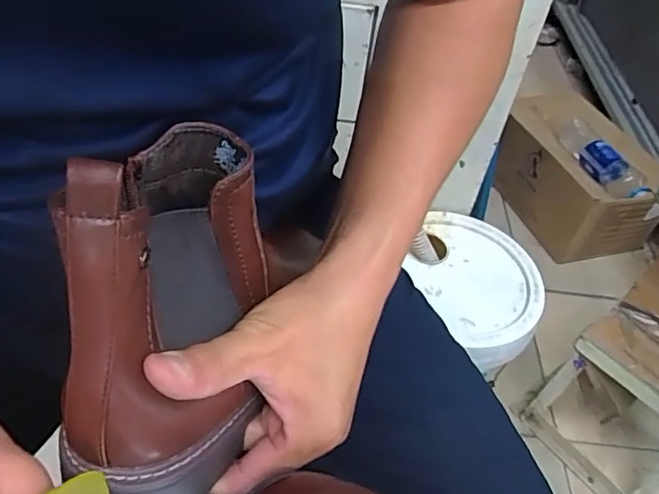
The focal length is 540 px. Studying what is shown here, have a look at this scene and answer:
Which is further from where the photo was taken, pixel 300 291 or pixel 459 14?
pixel 459 14

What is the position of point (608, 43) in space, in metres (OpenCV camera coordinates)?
(1.040, -0.762, 2.066)

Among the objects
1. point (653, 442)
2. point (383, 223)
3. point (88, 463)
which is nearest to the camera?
point (88, 463)

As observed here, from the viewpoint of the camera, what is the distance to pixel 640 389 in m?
0.901

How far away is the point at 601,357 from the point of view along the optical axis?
0.935 metres

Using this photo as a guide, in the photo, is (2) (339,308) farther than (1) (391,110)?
No

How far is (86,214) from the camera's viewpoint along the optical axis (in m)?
0.186

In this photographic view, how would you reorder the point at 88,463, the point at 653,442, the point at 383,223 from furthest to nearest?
the point at 653,442 > the point at 383,223 > the point at 88,463

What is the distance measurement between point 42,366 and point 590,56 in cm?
231.2

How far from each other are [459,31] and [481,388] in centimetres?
27.5

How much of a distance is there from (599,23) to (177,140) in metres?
2.349

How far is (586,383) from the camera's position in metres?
1.236

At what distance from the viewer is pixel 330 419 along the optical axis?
0.264 meters

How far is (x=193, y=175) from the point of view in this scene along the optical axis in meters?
0.273

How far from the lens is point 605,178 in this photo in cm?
146.2

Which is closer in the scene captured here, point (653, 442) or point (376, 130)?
point (376, 130)

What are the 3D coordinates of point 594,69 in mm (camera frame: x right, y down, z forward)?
(1002, -673, 2088)

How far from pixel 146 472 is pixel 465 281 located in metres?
0.810

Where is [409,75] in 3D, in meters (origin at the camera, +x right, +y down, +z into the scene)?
(0.047, -0.101, 0.321)

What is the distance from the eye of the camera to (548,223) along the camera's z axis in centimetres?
142.5

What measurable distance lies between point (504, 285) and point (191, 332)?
0.767 m

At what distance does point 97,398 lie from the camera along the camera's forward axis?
0.211m

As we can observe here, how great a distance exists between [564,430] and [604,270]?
1.724 feet
